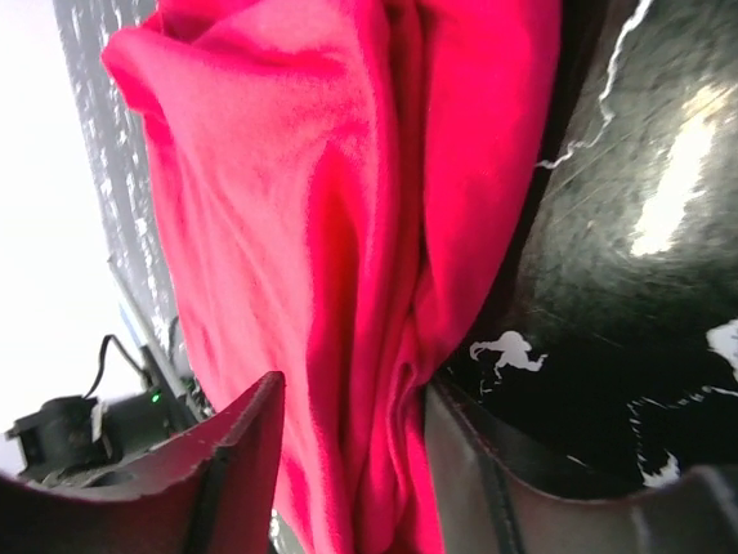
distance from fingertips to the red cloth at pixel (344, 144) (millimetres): 67
